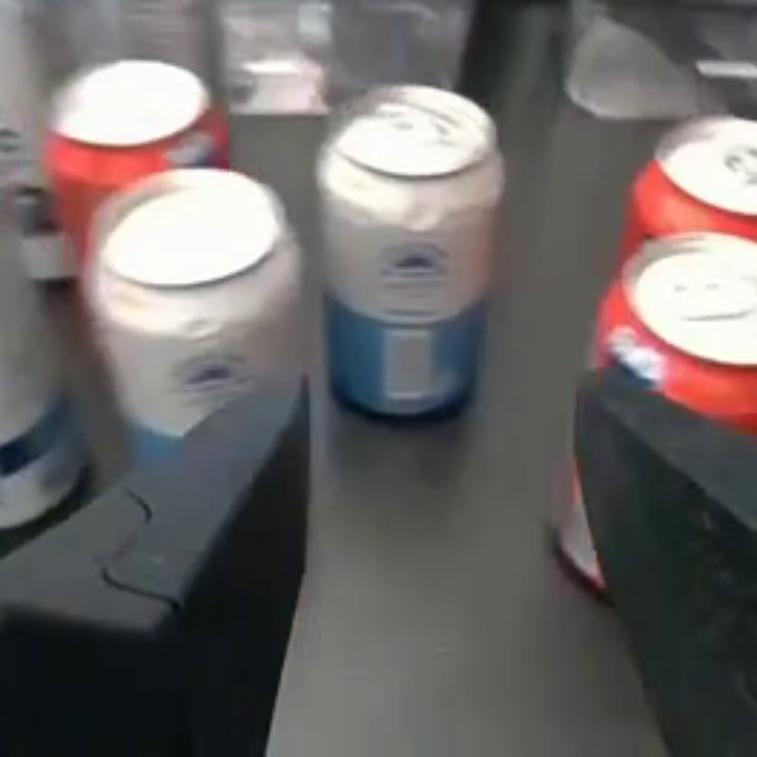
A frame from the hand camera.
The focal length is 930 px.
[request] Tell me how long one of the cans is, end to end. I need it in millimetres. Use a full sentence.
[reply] Physically, the cans are about 131mm in length.
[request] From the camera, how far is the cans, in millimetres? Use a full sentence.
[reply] The distance from the camera to the cans is 313mm.
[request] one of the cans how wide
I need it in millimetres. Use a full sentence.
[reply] Side to side, the width of one of the cans is about 59mm.
